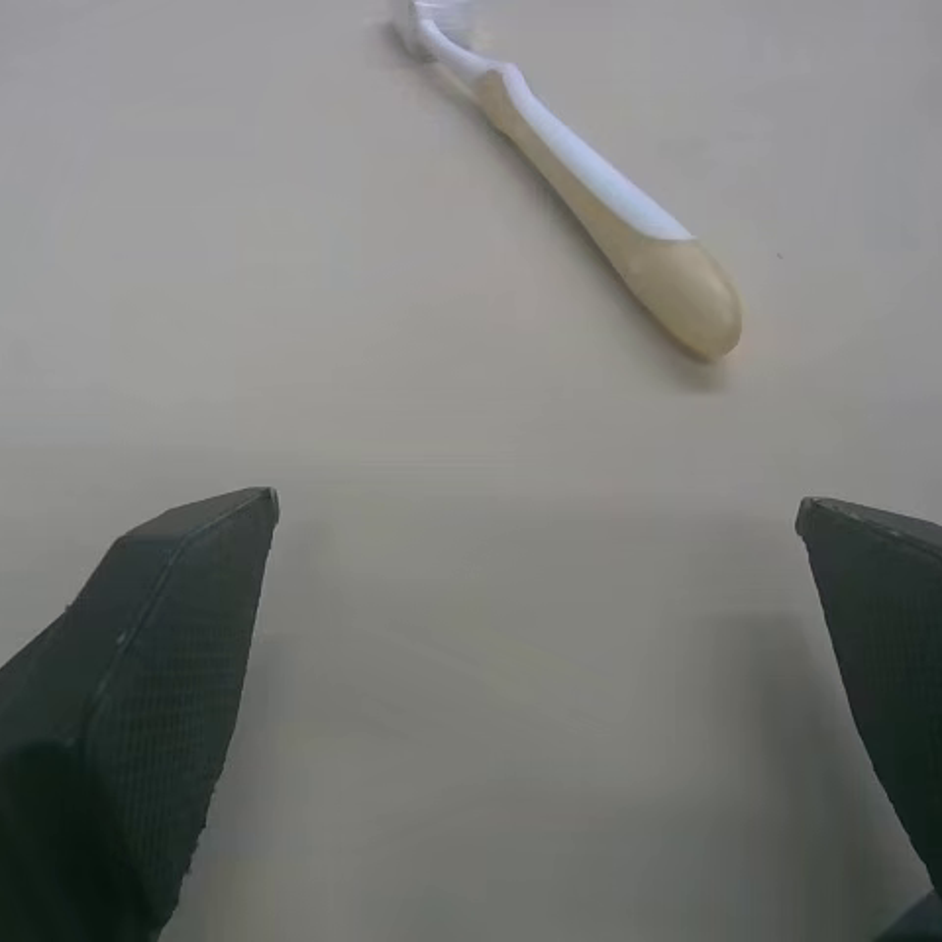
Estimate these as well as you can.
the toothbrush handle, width About 12 mm.
